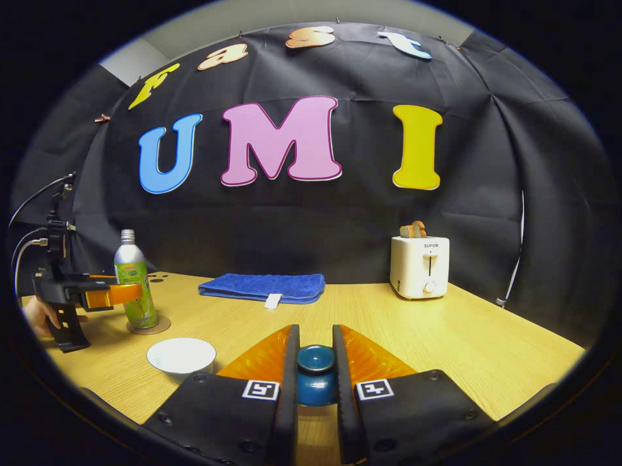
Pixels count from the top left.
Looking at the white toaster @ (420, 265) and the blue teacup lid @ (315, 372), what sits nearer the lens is the blue teacup lid.
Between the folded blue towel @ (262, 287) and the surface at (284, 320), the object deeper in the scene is the folded blue towel @ (262, 287).
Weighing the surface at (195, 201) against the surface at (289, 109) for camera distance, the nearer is the surface at (289, 109).
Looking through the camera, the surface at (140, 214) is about 69.8 cm away.
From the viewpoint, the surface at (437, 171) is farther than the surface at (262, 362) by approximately 45.3 cm.
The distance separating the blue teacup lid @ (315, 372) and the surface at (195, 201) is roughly 74.8 cm.
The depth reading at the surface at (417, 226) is 53.2 cm.
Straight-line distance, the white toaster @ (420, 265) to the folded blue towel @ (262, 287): 44.2 cm.
